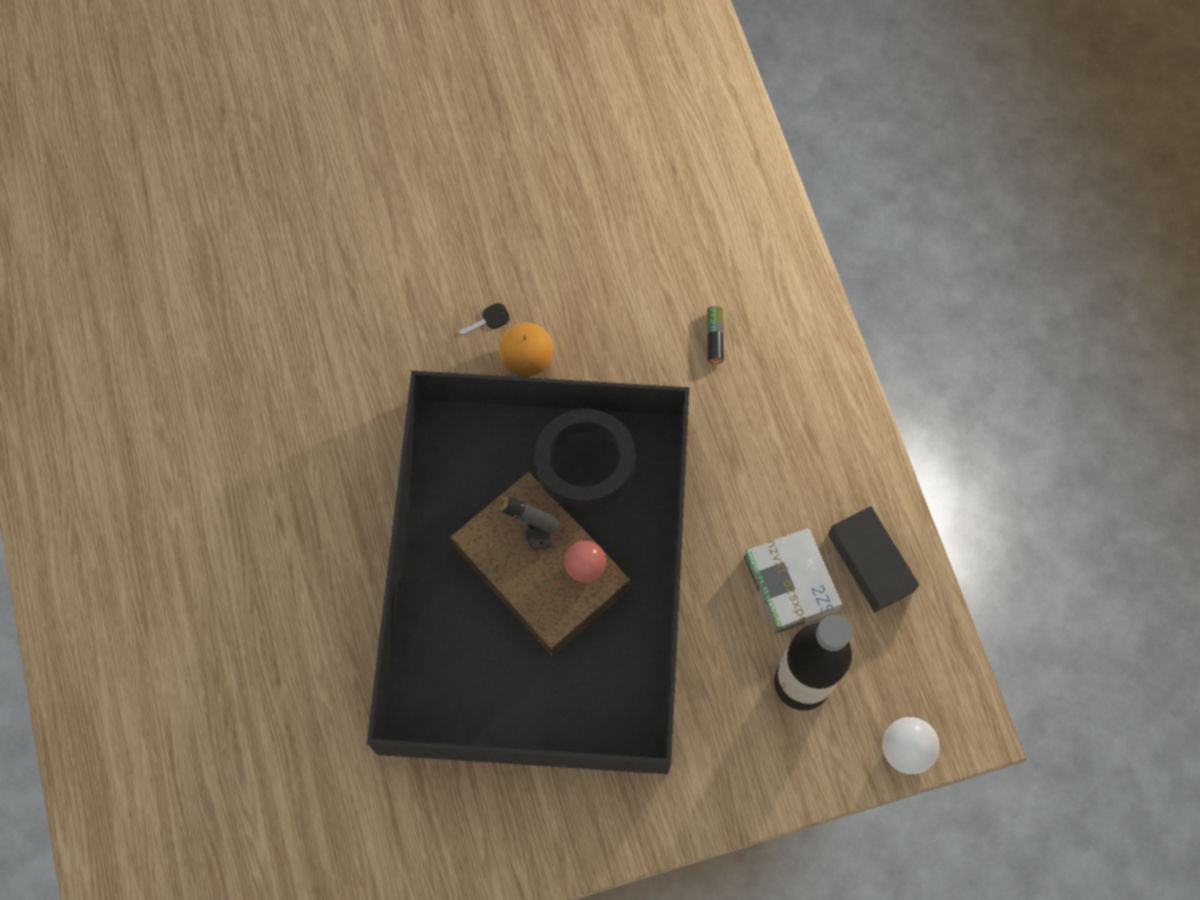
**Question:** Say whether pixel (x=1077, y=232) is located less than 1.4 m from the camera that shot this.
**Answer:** No

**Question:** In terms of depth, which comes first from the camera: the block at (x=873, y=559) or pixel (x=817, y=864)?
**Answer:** block at (x=873, y=559)

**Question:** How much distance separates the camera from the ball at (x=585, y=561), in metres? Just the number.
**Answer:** 1.5

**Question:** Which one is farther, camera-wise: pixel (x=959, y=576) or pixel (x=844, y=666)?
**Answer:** pixel (x=959, y=576)

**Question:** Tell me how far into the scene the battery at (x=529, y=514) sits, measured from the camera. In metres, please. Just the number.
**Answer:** 1.5

